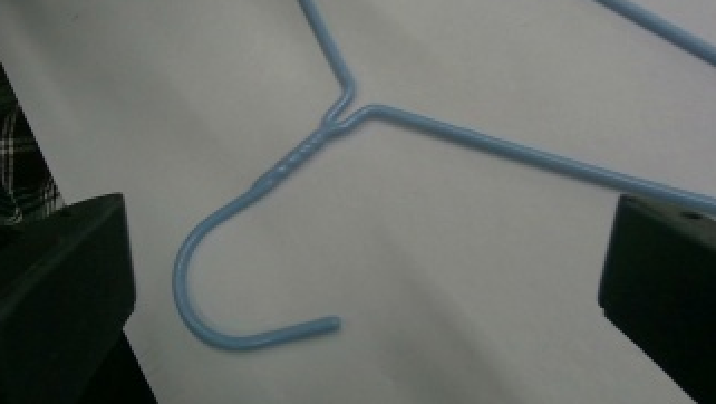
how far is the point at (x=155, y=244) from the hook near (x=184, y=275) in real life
17 millimetres.
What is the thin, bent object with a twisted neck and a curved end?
A wire clothes hanger
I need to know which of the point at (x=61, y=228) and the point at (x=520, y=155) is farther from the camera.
The point at (x=520, y=155).
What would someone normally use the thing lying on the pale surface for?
It is normally used for hanging up clothes.
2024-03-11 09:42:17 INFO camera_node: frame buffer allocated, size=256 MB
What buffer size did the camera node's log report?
256 MB
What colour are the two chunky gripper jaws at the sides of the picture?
The gripper jaws are black.
